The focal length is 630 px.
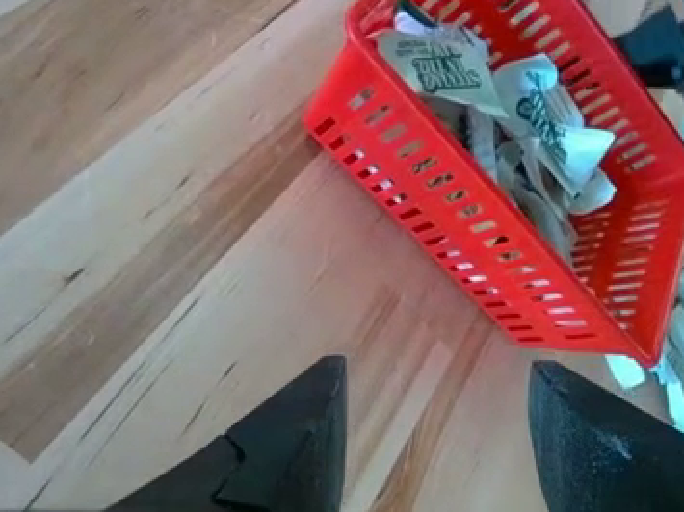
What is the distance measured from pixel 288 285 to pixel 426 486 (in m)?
0.084

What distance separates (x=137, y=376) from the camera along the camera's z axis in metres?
0.171

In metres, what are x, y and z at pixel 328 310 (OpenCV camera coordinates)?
(-0.004, 0.018, 0.209)

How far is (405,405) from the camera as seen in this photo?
214 mm

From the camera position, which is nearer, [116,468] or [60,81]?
[116,468]

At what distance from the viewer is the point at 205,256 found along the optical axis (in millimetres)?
191

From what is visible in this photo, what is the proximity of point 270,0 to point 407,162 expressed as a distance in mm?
85

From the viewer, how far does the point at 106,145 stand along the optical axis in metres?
0.185

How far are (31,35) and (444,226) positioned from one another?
0.135 meters

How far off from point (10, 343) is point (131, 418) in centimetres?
3.5

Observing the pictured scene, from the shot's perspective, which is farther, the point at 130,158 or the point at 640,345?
the point at 640,345

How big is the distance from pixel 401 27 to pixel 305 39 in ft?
0.124

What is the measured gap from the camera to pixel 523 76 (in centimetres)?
23.9

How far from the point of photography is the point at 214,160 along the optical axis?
0.202 meters

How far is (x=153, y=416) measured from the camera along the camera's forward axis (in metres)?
0.170

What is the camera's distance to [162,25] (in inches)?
8.10

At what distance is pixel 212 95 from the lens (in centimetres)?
20.9

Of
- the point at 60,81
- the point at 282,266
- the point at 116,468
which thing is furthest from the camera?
the point at 282,266

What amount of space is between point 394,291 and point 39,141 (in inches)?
4.74

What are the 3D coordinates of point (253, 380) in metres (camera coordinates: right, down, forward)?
(-0.026, 0.037, 0.188)

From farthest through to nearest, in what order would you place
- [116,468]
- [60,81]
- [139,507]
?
[60,81] → [116,468] → [139,507]

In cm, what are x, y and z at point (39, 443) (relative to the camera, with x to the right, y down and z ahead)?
(-7.3, 4.6, 15.5)

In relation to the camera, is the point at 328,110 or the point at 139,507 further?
the point at 328,110
